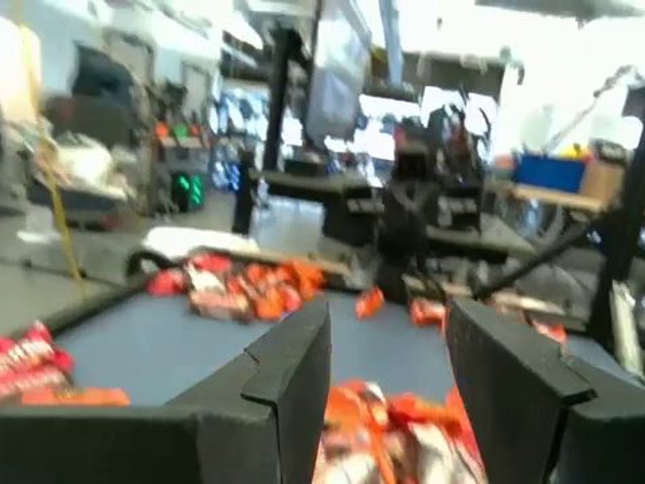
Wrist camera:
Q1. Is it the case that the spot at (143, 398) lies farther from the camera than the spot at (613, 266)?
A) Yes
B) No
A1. B

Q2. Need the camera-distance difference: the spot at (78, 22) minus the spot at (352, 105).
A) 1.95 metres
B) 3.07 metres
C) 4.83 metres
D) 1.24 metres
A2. B

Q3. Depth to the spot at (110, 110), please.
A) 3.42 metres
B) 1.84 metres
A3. A

